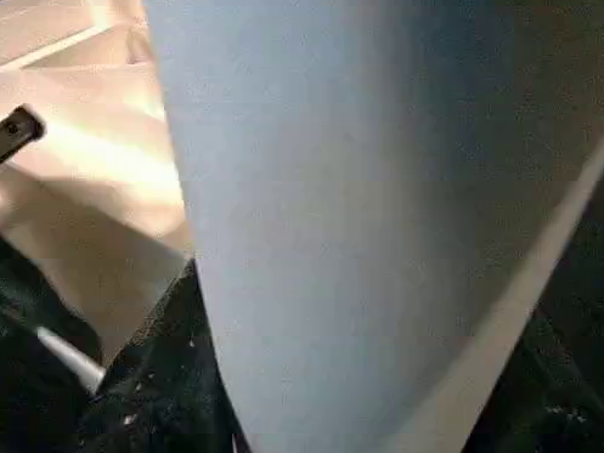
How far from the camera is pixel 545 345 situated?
72 mm

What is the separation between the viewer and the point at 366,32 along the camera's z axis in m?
0.039

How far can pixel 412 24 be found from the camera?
0.038m

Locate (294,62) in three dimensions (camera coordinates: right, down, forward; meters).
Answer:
(-0.001, -0.014, 0.041)

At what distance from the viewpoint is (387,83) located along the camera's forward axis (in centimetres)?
4.1

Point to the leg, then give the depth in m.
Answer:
(374, 207), 0.047 m

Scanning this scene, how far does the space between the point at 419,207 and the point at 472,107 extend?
1.1 cm

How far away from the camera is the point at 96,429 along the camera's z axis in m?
0.059

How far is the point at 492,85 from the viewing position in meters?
0.041

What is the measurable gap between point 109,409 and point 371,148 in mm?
46

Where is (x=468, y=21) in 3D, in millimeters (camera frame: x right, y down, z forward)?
(13, -16, 38)

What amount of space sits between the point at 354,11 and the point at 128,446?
0.176ft

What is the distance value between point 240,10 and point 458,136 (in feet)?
0.072

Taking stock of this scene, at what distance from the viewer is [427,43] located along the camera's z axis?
0.039 meters

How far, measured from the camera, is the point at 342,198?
1.87 inches
